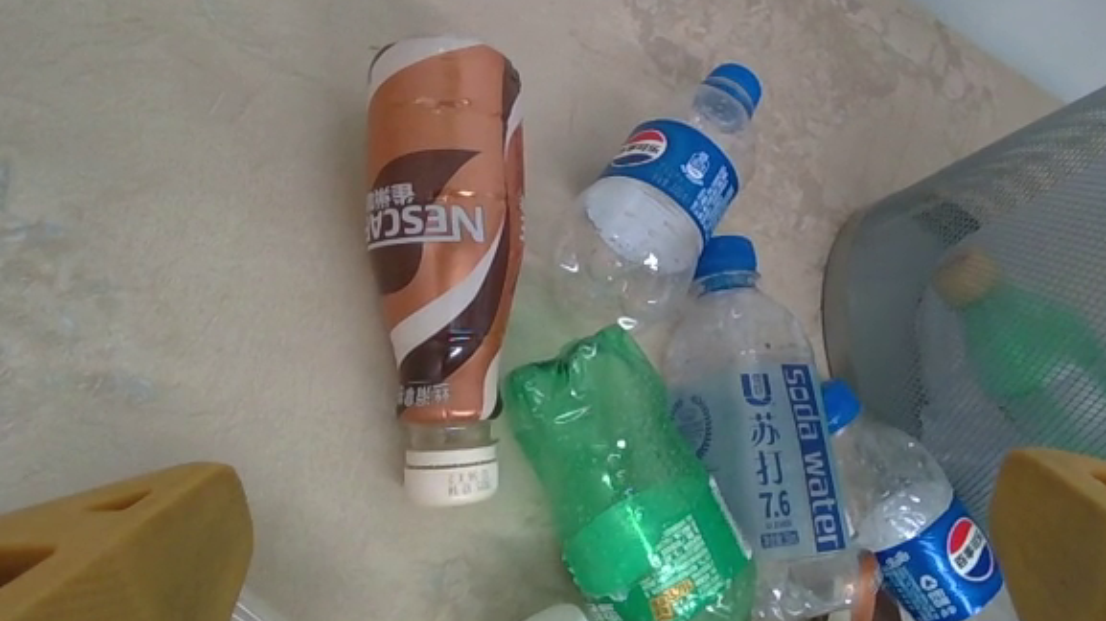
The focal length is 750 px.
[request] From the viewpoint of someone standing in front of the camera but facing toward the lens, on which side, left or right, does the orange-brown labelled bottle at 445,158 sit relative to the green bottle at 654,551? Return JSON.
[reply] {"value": "right"}
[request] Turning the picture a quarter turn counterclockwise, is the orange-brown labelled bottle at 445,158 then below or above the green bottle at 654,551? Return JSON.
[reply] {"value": "below"}
